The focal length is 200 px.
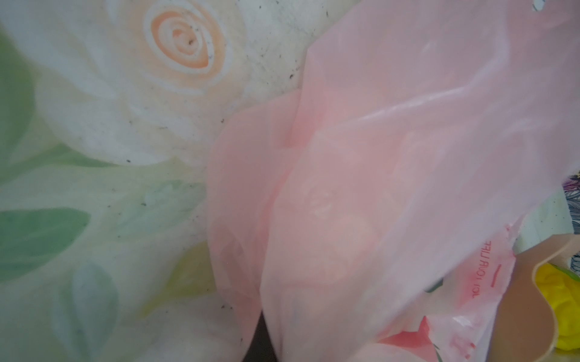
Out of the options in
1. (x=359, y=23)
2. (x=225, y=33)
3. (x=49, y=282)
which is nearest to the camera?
(x=49, y=282)

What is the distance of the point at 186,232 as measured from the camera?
0.098 meters

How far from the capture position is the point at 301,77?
0.425 feet

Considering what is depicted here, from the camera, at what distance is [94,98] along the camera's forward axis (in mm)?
82

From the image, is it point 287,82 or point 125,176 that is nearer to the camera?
point 125,176

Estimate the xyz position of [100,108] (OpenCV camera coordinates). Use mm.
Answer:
(-75, -25, 83)

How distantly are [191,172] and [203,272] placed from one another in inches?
1.85

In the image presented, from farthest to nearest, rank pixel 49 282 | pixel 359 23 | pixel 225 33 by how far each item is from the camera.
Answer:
pixel 359 23 → pixel 225 33 → pixel 49 282

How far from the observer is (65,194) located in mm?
78

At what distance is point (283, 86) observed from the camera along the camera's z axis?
0.404 ft

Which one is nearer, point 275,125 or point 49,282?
point 49,282

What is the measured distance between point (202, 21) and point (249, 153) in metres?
0.066

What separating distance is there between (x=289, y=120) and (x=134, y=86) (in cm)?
7.8

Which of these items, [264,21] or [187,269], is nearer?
[187,269]

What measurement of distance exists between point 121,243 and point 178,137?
49 millimetres

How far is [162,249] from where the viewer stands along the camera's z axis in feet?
0.304

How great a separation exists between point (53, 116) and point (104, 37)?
3.6cm

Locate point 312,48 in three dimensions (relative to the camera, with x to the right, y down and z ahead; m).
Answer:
(0.020, -0.077, 0.134)

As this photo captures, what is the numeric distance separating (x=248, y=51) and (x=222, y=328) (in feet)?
0.456

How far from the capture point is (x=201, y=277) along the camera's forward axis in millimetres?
100

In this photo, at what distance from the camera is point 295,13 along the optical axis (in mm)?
129

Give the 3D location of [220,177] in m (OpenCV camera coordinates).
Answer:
(-0.032, 0.002, 0.106)

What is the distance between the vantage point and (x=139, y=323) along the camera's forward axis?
0.088 meters
